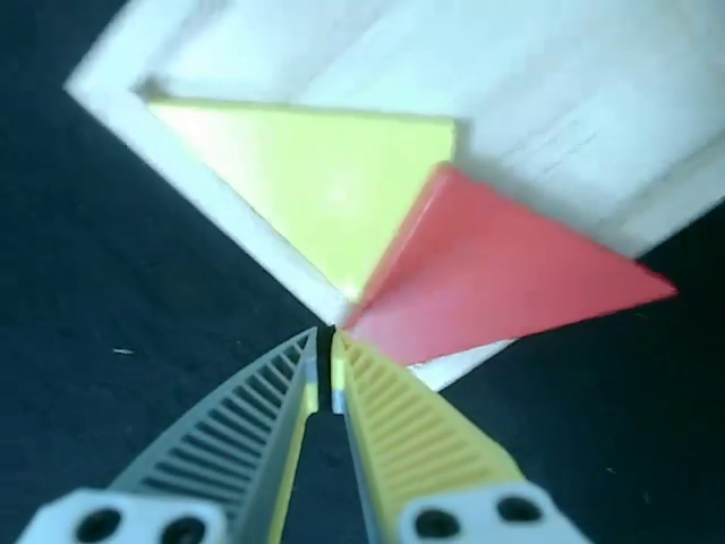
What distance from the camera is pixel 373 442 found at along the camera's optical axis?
89mm

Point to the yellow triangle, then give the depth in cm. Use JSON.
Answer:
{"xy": [318, 170], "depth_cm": 12.6}

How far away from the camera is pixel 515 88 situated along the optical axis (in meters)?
0.121

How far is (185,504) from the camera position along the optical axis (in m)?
0.070

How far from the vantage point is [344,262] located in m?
0.139

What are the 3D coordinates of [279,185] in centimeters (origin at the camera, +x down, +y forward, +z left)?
(-2.0, 12.9, 1.8)

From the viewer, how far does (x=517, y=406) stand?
168 mm

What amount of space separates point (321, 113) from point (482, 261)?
0.180 feet

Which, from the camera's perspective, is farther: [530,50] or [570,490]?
[570,490]

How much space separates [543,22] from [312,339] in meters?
0.088

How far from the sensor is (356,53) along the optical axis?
117 millimetres

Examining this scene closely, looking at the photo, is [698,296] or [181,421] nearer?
[181,421]

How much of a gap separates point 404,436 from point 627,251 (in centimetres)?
8.8

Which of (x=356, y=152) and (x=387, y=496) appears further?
(x=356, y=152)

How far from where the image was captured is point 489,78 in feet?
0.393

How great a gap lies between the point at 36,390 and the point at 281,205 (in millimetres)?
103

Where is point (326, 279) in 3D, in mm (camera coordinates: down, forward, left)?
(4, 143, 7)

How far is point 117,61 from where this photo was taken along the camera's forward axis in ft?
0.380
